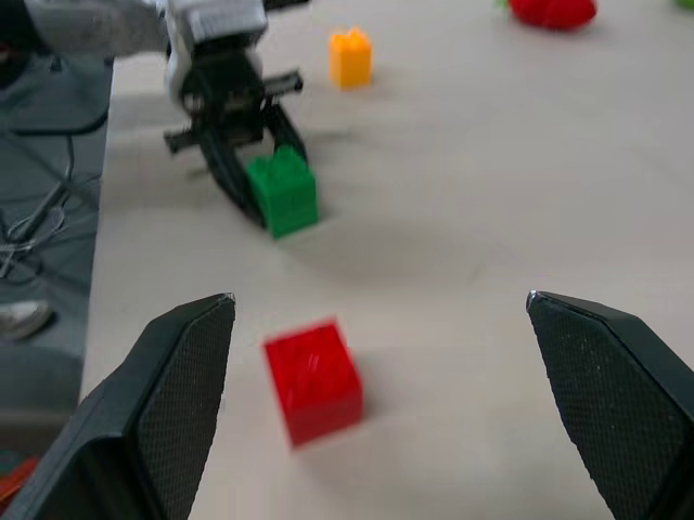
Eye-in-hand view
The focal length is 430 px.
in the picture how much farther away the spot at x=222, y=117 is than the spot at x=590, y=386
Give it in inches. Digits only. 7.5
Camera distance of the spot at x=244, y=99 (inches)? Digits only. 10.2
How far away from the viewer does the spot at x=296, y=259 sit (inches)? Digits only. 9.3
Checking: how far is the spot at x=384, y=401 from my camera right now (inches)? Digits only. 7.0
How do the spot at x=431, y=423 and the spot at x=195, y=466 compare, which is closer to the camera? spot at x=195, y=466
What's the as-the-crow-flies distance from the spot at x=590, y=386 to the spot at x=195, y=466 (inches)? Digits only. 2.8
Roughly how far is the spot at x=222, y=117 from the spot at x=296, y=259 in the actual scene (inches)? Digits only. 4.2
